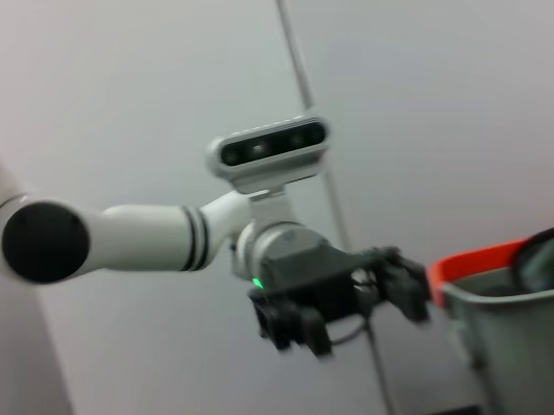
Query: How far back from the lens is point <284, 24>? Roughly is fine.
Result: About 728 mm from the camera.
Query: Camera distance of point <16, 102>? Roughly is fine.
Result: About 761 mm from the camera.
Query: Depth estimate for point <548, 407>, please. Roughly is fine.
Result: The camera is 427 mm from point <548, 407>.
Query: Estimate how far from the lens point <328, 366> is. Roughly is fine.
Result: 728 mm, roughly.
